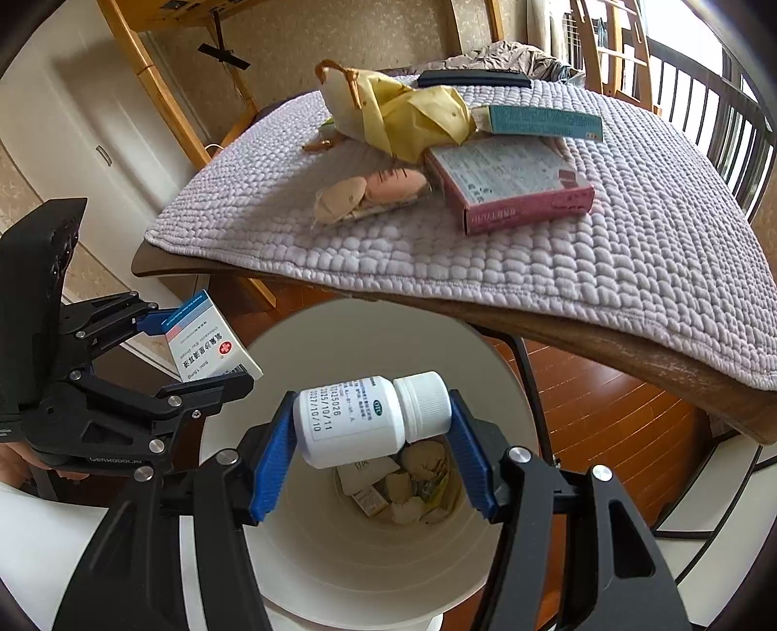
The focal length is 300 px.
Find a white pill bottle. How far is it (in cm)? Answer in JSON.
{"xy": [363, 419], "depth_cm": 9.5}
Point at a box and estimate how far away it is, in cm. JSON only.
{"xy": [500, 182], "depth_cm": 14.1}
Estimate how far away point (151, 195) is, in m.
1.18
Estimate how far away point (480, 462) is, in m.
0.07
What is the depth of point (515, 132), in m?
0.15
